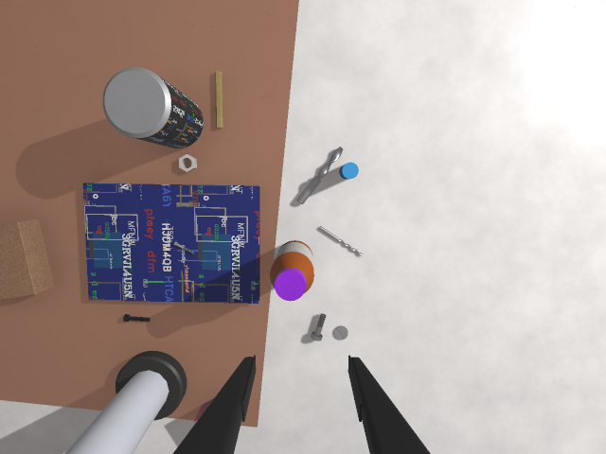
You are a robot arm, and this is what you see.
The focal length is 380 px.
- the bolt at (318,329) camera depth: 50.2 cm
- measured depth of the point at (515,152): 48.5 cm
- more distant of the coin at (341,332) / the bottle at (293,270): the coin
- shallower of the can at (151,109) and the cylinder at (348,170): the can
